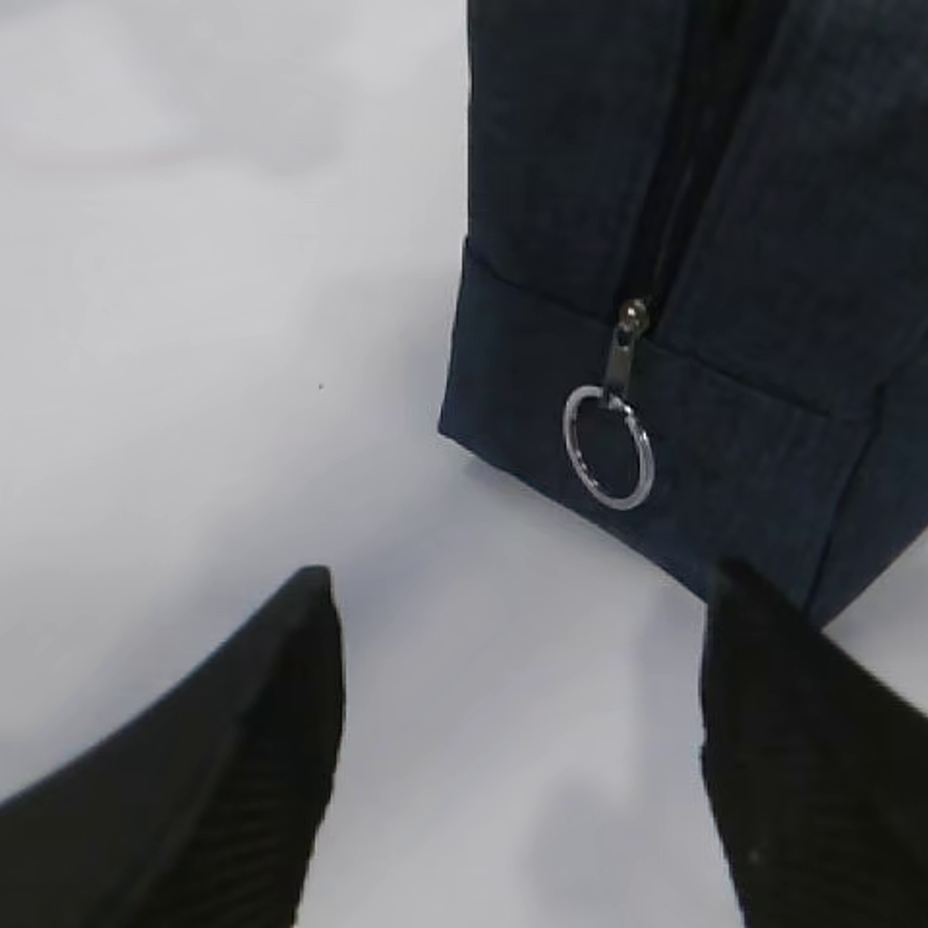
gripper to the zipper slider located at (633, 318) move?? left right up down fwd back
Answer:
26mm right, 12mm up and 89mm forward from the fingertips.
